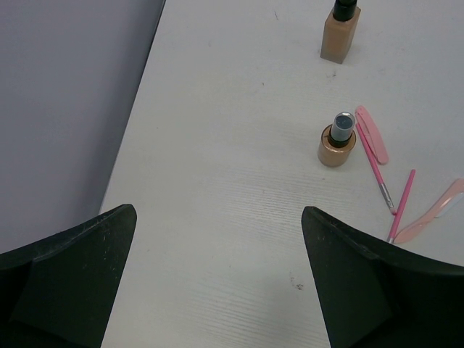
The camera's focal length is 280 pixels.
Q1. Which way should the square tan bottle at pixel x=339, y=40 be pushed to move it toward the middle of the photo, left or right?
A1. left

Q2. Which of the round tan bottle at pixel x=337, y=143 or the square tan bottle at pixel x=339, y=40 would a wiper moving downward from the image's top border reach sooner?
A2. the square tan bottle

